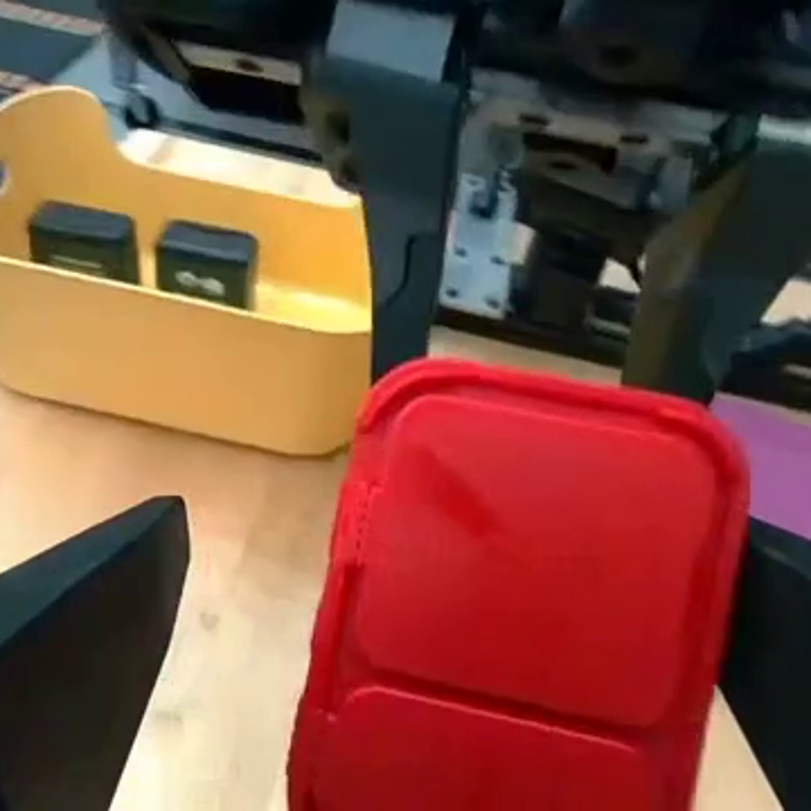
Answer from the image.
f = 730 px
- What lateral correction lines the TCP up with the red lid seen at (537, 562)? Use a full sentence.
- I need to move sideways to line up with the red lid seen at (537, 562), and the move is 1.1 cm right.
